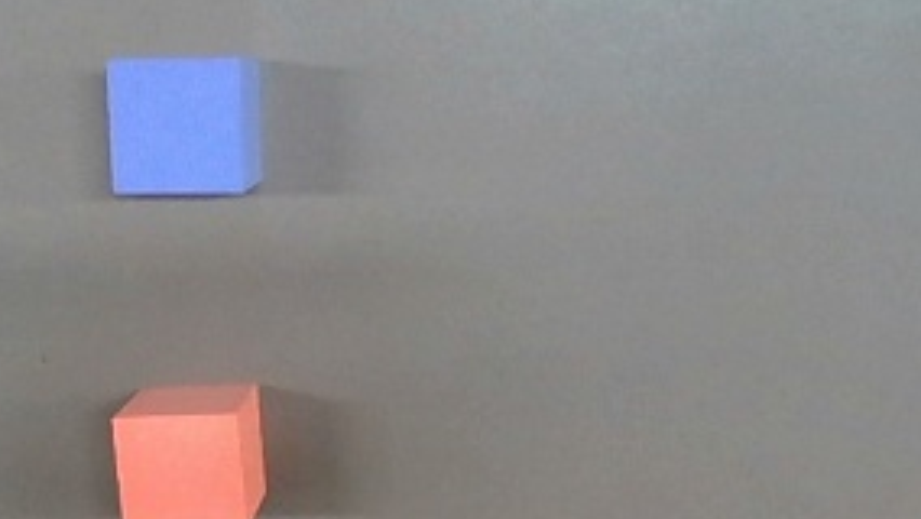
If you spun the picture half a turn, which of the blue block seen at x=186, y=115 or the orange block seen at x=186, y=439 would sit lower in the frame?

the blue block

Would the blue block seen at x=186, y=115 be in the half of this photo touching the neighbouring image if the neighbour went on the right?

no

